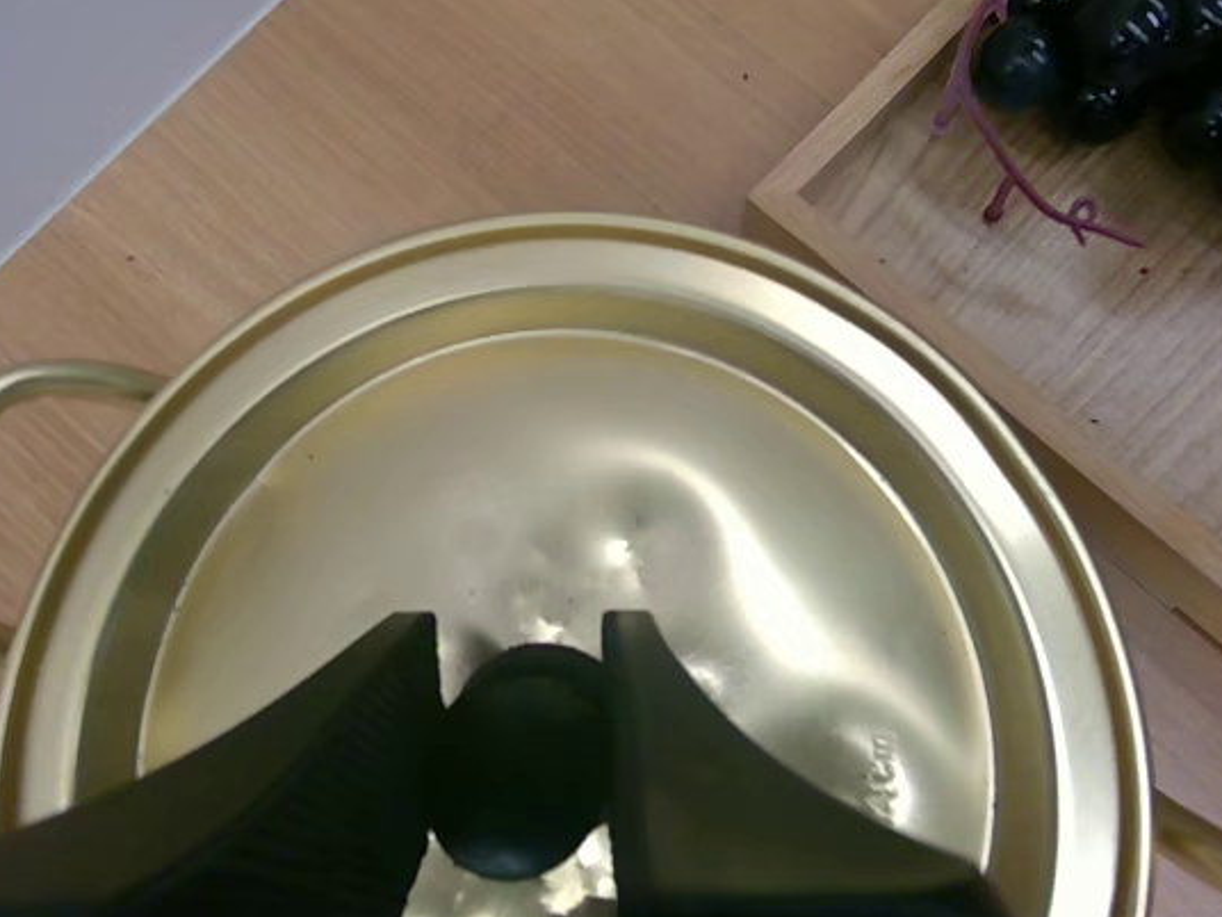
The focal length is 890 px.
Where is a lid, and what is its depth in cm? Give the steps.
Position in the image: (516, 429)
Endpoints: (89, 491), (1117, 635)
Apparent size = sqrt((1117 - 89)^2 + (635 - 491)^2) = 1038 px
Actual size: about 16.5 cm
Depth = focal length * actual size / apparent size = 890 * 16.5 / 1038 = 14.1 cm
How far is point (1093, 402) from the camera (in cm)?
19.8
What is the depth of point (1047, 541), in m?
0.134
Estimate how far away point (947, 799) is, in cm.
13.0
